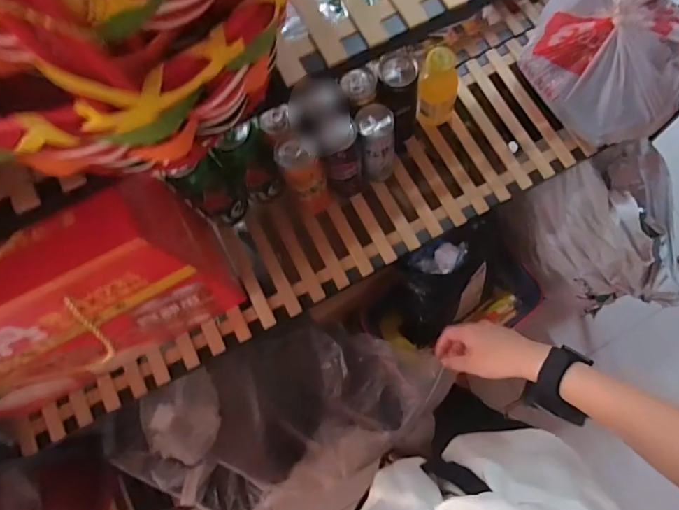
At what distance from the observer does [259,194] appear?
0.685 m

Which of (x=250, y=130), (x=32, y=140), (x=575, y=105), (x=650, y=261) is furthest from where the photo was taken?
(x=650, y=261)

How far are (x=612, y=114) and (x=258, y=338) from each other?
64.4 cm

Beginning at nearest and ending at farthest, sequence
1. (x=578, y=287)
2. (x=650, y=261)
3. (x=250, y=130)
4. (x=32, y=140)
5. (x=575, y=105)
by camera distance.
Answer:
1. (x=32, y=140)
2. (x=250, y=130)
3. (x=575, y=105)
4. (x=650, y=261)
5. (x=578, y=287)

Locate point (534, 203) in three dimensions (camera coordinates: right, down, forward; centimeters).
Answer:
(35.5, -9.3, 78.1)

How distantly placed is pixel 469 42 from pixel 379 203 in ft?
1.082

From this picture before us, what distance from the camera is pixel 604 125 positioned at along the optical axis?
2.067 ft

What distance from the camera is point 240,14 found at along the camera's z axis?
284 millimetres

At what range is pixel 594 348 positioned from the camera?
120.0 cm

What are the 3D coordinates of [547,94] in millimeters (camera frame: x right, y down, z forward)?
(324, -249, 674)

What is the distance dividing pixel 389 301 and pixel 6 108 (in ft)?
1.943

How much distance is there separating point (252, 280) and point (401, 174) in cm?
28.2

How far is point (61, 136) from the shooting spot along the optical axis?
0.881 feet

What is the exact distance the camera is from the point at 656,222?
30.19 inches

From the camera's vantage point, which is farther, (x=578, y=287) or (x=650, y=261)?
(x=578, y=287)

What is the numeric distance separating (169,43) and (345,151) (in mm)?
324

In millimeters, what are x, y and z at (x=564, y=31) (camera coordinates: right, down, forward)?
(333, -327, 640)

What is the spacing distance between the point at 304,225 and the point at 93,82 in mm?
469

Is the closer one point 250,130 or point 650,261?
point 250,130

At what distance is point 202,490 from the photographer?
2.694 ft

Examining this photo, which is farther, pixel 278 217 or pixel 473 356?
pixel 278 217

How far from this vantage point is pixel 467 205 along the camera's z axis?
26.65 inches

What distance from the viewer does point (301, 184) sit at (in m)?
0.598
